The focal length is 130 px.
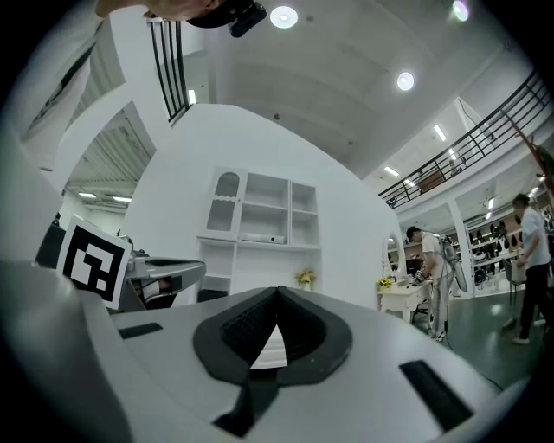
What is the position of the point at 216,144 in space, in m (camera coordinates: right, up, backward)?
(-0.795, 1.001, -1.448)

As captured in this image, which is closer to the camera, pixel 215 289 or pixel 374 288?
pixel 215 289

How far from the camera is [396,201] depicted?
12.001ft

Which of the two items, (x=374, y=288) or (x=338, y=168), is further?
(x=338, y=168)

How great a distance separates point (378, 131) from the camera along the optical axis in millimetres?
3693

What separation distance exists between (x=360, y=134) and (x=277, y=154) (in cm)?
496.5

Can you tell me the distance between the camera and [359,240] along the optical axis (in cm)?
152.1

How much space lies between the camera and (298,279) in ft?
3.69

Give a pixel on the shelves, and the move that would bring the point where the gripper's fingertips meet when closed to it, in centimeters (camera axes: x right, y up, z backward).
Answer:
(260,234), offset (-12.4, -3.8, -85.2)

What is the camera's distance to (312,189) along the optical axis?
1300 millimetres

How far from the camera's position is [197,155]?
1329 millimetres

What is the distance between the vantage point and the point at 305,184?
4.092 feet

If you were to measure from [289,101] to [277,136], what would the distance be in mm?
3265

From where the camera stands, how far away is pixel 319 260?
105.6 cm

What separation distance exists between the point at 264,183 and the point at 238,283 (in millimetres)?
948

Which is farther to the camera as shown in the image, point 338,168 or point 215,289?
point 338,168

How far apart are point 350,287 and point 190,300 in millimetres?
1497

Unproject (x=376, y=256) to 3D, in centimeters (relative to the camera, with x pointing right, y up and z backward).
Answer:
(135.3, -46.7, -152.8)
